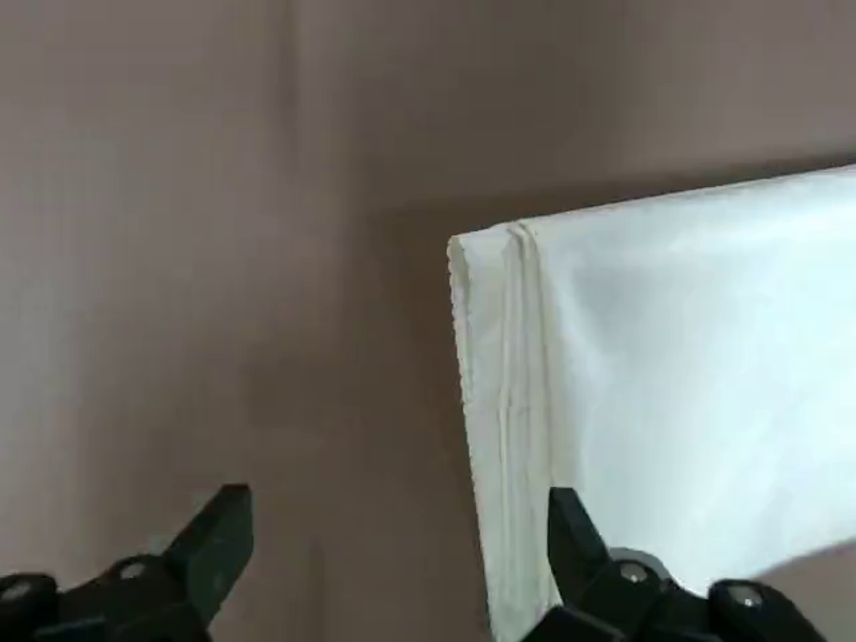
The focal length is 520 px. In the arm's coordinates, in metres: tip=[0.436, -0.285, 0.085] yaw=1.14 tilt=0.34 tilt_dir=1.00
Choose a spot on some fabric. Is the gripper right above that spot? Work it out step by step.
Fabric: at (658, 347)
Spot straight below the gripper: (355, 412)
Offset right in the picture ≈ 0.152 m
Offset up in the picture ≈ 0.021 m
Picture right, in the arm's axes = (cos(yaw), sin(yaw)) = (cos(1.14), sin(1.14)) = (0.418, 0.909)
Picture up, in the arm's axes = (-sin(yaw), cos(yaw)) = (-0.909, 0.418)
Move = offset right * picture right + offset up * picture up = 0.152 * (0.418, 0.909) + 0.021 * (-0.909, 0.418) = (0.044, 0.147) m
Goal = tip + move = (0.436, -0.285) + (0.044, 0.147) = (0.480, -0.138) m
Length of the move = sqrt(0.044^2 + 0.147^2) = 0.153 m
Lined up (within 0.02 m)? 0.153 >= 0.02, so no
